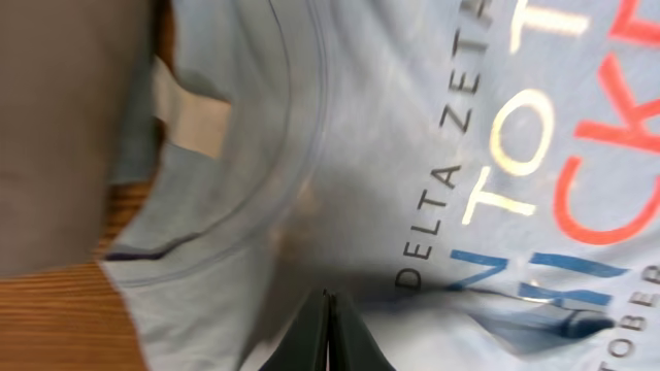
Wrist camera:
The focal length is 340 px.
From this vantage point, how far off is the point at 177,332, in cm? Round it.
20
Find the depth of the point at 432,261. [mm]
182
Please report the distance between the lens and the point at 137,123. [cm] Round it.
14
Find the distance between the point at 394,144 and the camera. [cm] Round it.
16
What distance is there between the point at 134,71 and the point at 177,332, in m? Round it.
0.15
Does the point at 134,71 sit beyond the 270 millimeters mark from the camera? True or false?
false
